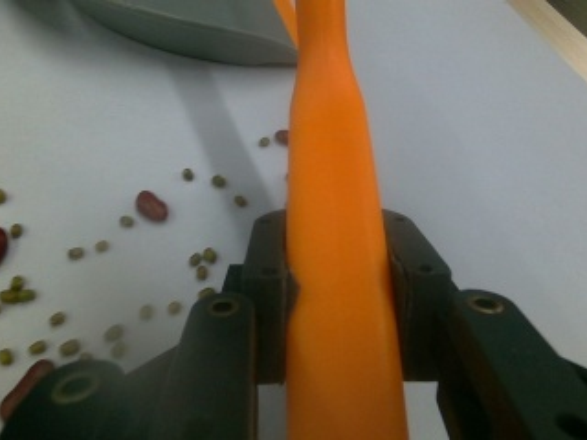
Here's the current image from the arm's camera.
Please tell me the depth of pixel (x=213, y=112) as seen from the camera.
~0.191 m
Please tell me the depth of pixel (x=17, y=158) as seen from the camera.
~0.156 m
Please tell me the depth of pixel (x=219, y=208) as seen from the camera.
~0.162 m
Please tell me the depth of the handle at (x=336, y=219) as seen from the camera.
~0.075 m
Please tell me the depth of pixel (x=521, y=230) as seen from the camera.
~0.188 m
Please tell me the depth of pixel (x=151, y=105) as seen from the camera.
~0.185 m
